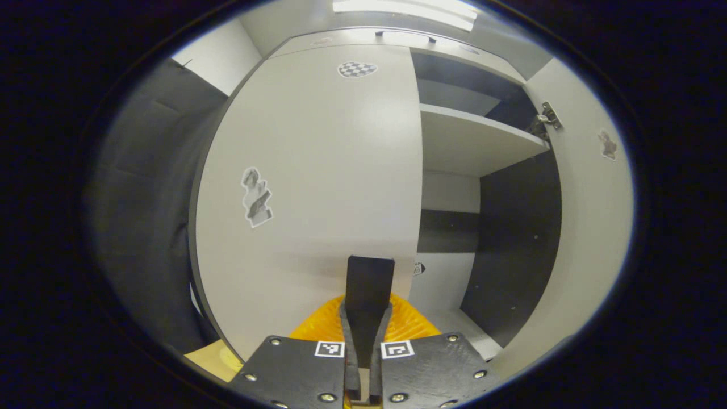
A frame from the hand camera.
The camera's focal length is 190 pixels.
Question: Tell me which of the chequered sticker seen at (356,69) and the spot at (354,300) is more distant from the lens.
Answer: chequered sticker seen at (356,69)

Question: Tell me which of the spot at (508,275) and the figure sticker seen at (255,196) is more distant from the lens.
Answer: spot at (508,275)

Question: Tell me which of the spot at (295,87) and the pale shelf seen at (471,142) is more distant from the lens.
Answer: pale shelf seen at (471,142)

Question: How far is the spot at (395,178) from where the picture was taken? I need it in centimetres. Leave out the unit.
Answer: 15.6

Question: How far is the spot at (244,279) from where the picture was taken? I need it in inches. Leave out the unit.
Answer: 6.1

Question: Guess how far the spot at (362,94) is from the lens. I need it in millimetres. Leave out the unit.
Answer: 166

